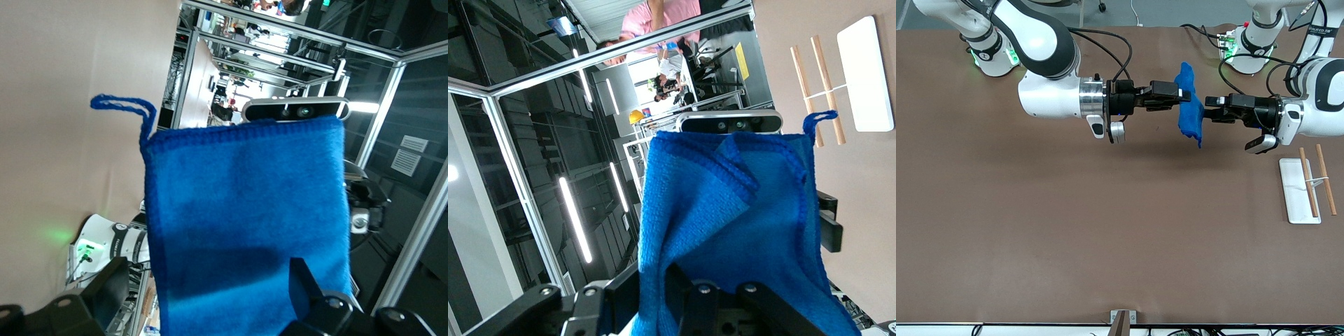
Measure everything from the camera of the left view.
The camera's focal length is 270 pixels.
- How far left/right must the TCP travel to sit in line with the towel at (245,211)?
A. 0.8 inches right
B. 0.8 inches left
- A. 0.8 inches right
